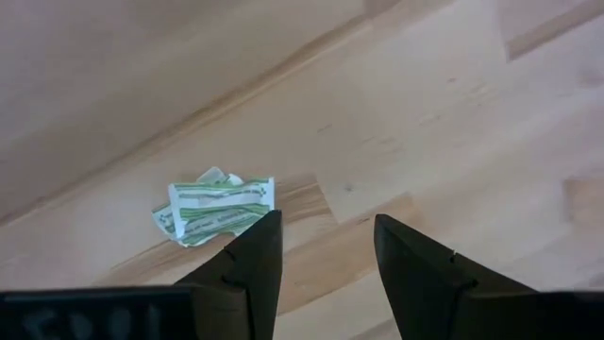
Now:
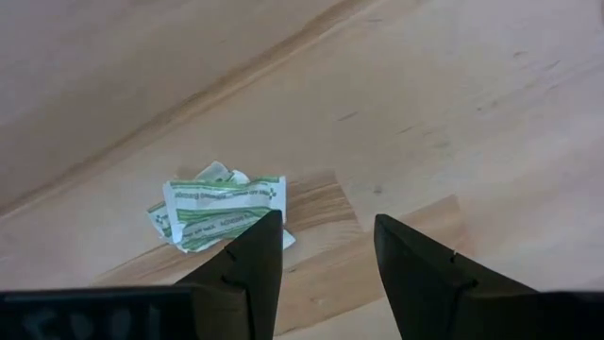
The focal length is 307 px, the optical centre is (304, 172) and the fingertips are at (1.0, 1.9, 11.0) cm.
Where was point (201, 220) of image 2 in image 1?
[200, 217]
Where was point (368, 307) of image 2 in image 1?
[345, 289]
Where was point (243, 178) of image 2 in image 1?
[237, 180]
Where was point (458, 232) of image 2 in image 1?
[413, 221]
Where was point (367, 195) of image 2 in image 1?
[340, 192]
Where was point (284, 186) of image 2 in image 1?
[272, 185]
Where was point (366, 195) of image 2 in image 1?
[340, 192]
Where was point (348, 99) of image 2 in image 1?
[324, 115]
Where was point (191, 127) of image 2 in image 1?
[193, 138]
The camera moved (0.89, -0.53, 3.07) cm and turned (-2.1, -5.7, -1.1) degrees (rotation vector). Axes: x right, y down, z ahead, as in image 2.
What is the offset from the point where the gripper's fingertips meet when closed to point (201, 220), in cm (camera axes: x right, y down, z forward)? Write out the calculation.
In image 1: (200, 217)
Lens distortion: small
Without the rotation = (200, 217) rotated by (2.1, 5.7, 1.1) degrees = (233, 203)
Shift in x = 233 - 201 = 32 px
Pixels from centre = 233 - 304 = -71 px
Depth = (focal length × move right - pixels from centre × move ahead) / shift = (307 × 0.89 - (-71) × 3.07) / 32 = (273.23 - (-217.97)) / 32 = 491.2 / 32 = 15.3 cm
Right of the camera = (x - centre x) × depth / focal length = (201 - 304) × 15.3 / 307 = -5.1 cm
Down from the camera = (y - centre y) × depth / focal length = (220 - 172) × 15.3 / 307 = 2.4 cm
Offset = (right, down, depth) - fingertips = (-5.1, 2.4, 15.3) - (1.0, 1.9, 11.0) = (-6.1, 0.5, 4.3) cm
Between the fingers? no
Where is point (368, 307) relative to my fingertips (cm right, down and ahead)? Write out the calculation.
In image 1: (345, 289)
Lens distortion: small
Without the rotation = (345, 289) rotated by (2.1, 5.7, 1.1) degrees = (374, 279)
Shift in y = 279 - 307 = -28 px
Pixels from centre = 279 - 172 = 107 px
Depth = (focal length × move down - pixels from centre × move ahead) / shift = (307 × (-0.53) - 107 × 3.07) / (-28) = (-162.71 - 328.49) / (-28) = -491.2 / (-28) = 17.5 cm
Right of the camera = (x - centre x) × depth / focal length = (368 - 304) × 17.5 / 307 = 3.6 cm
Down from the camera = (y - centre y) × depth / focal length = (307 - 172) × 17.5 / 307 = 7.7 cm
Offset = (right, down, depth) - fingertips = (3.6, 7.7, 17.5) - (1.0, 1.9, 11.0) = (2.6, 5.8, 6.5) cm
Between the fingers? no
